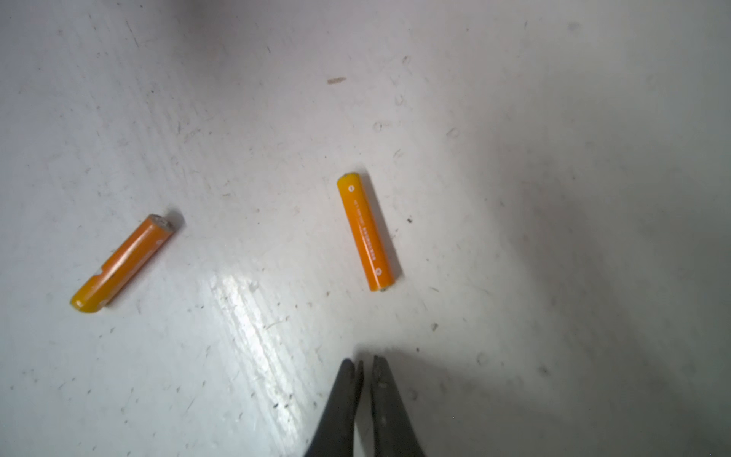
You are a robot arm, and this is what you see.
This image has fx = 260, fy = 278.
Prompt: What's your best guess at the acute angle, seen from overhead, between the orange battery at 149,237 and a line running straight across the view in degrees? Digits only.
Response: 48

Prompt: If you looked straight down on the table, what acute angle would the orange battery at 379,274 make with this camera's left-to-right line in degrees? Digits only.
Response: 71

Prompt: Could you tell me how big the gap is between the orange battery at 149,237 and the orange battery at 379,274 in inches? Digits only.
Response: 2.8

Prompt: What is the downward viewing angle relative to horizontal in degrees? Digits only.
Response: 82

